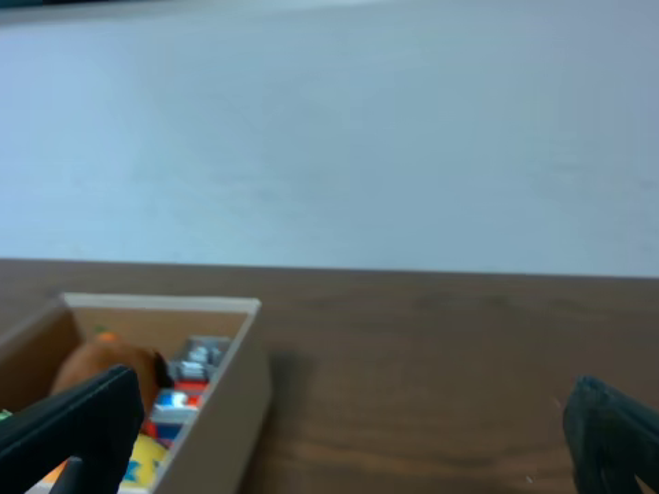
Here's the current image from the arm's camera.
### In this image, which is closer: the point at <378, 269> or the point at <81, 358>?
point at <81, 358>

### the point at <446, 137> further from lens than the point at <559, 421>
Yes

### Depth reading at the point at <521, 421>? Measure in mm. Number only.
363

